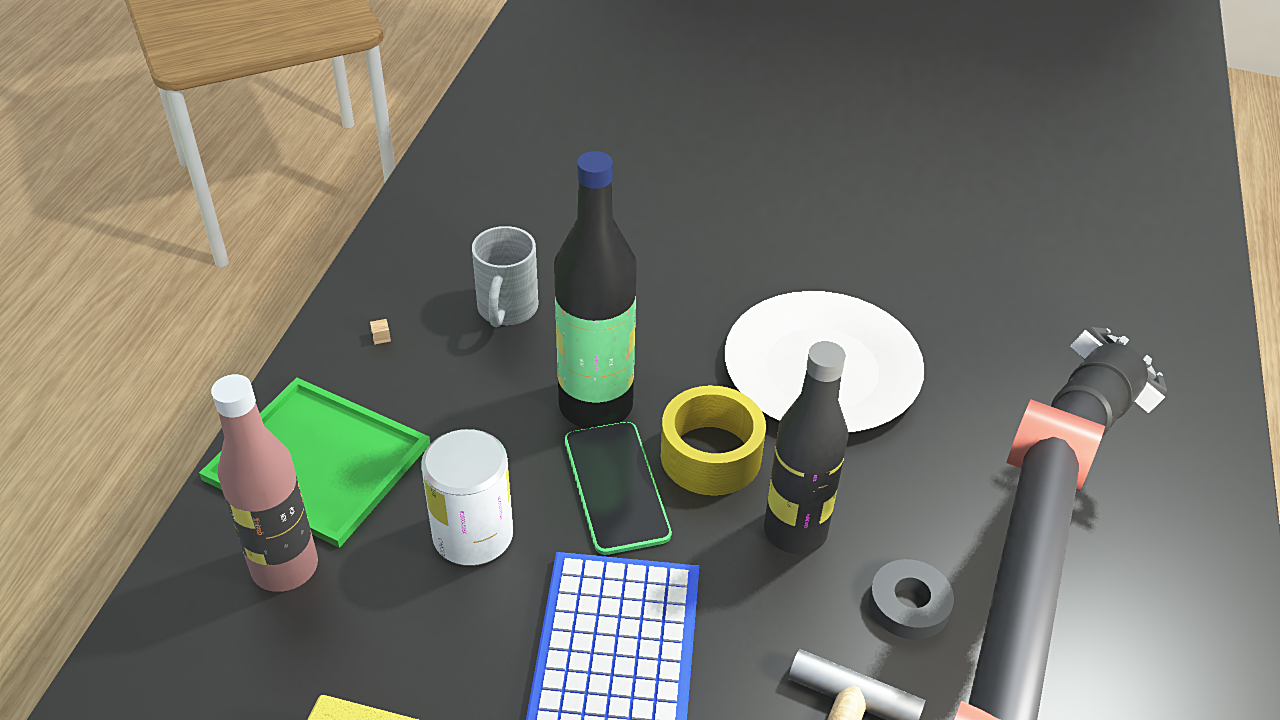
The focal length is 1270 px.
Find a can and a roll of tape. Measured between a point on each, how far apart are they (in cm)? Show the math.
Can: pixel (468, 496), depth ≈ 107.7 cm
Roll of tape: pixel (905, 615), depth ≈ 110.2 cm
Offset in the image plane ≈ 39.0 cm
Depth offset = 110.2 − 107.7 = 2.5 cm
Straight-line distance = √(offset in the image plane² + depth offset²) = √(39.0² + 2.5²) = 39.1 cm
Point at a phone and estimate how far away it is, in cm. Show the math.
Position in the image: (617, 488)
Opposite edges: (580, 497), (652, 477)
Span in the image = √((652 − 580)² + (497 − 477)²) = 75 px
Actual span ≈ 7.2 cm
Distance = focal length × actual span ÷ span in the image = 1270 × 7.2 ÷ 75 = 121.9 cm
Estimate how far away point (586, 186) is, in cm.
108.6
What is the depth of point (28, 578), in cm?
210.9
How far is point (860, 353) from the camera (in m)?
1.35
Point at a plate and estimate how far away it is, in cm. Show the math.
Position in the image: (842, 319)
Opposite edges: (726, 342), (923, 376)
Span in the image = √((923 − 726)² + (376 − 342)²) = 200 px
Actual span ≈ 20.7 cm
Distance = focal length × actual span ÷ span in the image = 1270 × 20.7 ÷ 200 = 131.4 cm
